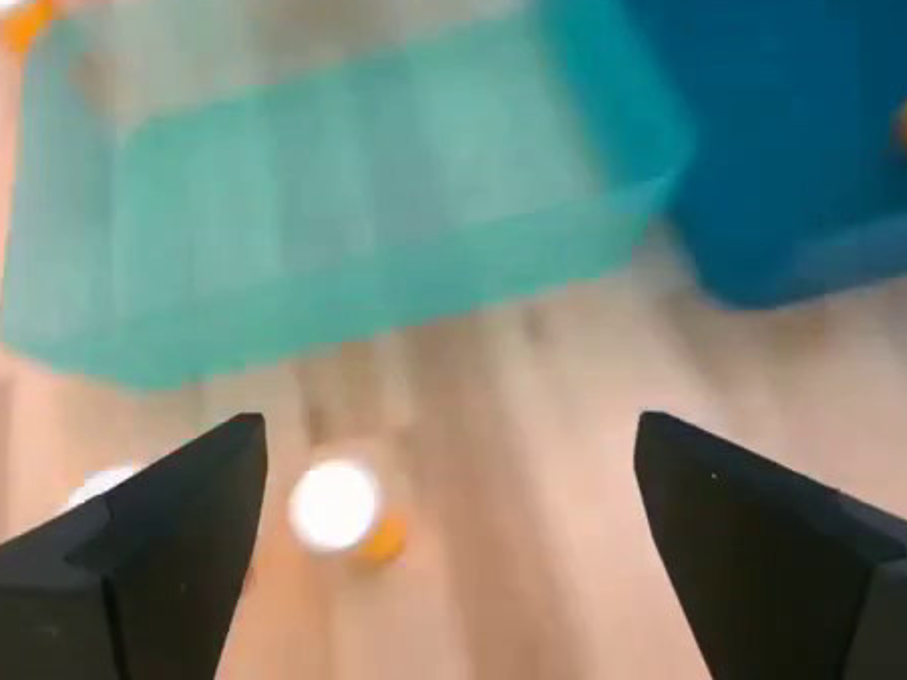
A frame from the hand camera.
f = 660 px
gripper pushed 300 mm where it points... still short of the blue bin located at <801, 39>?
No
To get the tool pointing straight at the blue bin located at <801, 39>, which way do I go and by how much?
Right 189 mm, then up 73 mm
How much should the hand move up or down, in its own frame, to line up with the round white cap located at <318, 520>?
Down 57 mm
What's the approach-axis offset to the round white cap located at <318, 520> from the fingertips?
51 mm
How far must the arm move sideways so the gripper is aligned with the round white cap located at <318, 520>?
Left 26 mm
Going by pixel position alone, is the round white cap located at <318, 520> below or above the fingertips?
Below
